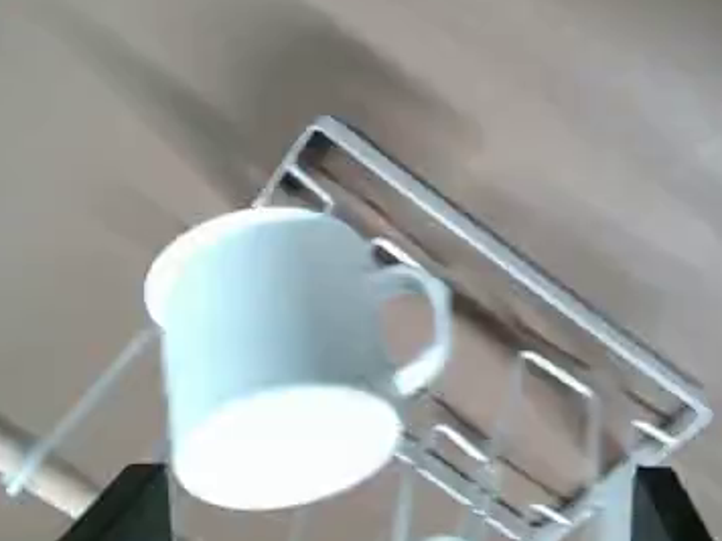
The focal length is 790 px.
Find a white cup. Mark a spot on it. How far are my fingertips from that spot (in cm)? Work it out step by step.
Where the fingertips would meet: pixel (406, 479), depth: about 15.6 cm
White cup: pixel (282, 359), depth: about 21.3 cm
Forward = object depth - fingertip depth = 21.3 - 15.6 = 5.7 cm
Right of the fingertips: about -3.6 cm
Down from the fingertips: about -1.4 cm
Distance = sqrt(forward^2 + right^2 + down^2) = sqrt(5.7^2 + (-3.6)^2 + (-1.4)^2) = 6.9 cm
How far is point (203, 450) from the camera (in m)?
0.217
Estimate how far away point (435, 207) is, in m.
0.360
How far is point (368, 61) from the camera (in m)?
0.334
